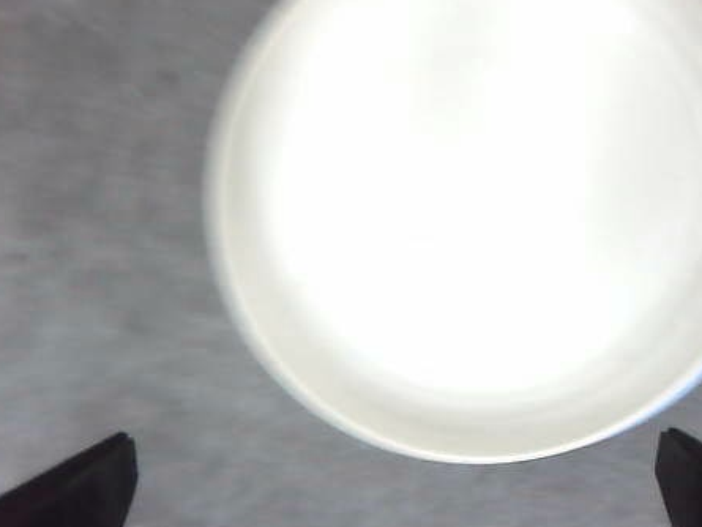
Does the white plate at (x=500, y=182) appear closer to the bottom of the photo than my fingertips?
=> No.
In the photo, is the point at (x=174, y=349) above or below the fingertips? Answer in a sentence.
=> In the photo, the point at (x=174, y=349) is above the fingertips.
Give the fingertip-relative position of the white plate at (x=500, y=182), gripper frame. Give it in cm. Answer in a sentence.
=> The fingertips need to go 4.2 cm to the right, 0.7 cm up and 17.8 cm forward.
